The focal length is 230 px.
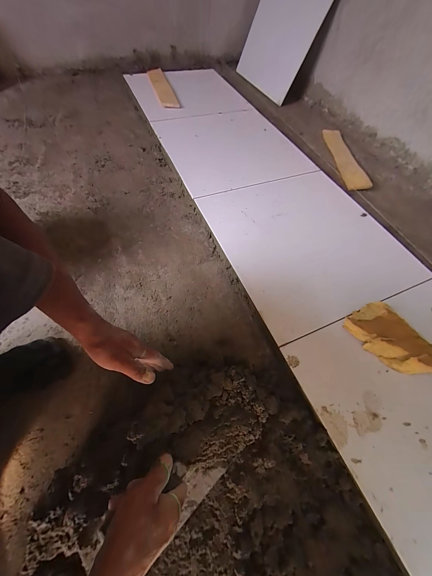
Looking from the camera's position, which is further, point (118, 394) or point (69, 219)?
point (69, 219)

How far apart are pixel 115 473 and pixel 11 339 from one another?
0.36m

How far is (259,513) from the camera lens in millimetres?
338

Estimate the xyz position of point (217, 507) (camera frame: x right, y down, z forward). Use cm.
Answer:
(0.2, 32.6, 34.2)

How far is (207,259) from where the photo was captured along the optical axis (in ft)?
2.06

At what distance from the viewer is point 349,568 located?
327mm

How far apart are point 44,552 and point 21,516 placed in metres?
0.08

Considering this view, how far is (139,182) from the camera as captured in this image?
79.3cm

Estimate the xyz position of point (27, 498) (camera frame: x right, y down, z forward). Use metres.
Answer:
(-0.292, 0.326, 0.352)

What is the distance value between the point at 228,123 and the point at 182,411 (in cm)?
113.7

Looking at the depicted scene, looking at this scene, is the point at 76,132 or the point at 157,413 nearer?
the point at 157,413

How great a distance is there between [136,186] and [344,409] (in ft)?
2.77

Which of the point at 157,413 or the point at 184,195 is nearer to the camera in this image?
the point at 157,413

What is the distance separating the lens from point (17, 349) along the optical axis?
17.49 inches

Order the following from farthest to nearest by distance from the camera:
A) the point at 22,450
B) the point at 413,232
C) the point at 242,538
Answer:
the point at 413,232 > the point at 22,450 > the point at 242,538

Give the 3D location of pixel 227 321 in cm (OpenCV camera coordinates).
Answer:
(2.6, 7.6, 53.0)

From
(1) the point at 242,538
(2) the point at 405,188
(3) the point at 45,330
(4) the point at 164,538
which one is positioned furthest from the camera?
(2) the point at 405,188

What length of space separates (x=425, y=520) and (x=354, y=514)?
0.10 metres

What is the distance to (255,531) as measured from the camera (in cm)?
32.5

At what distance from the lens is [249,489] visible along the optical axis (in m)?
0.35

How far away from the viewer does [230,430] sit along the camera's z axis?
36.2 cm

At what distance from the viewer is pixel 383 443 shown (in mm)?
404

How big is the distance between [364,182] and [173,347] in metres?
0.88
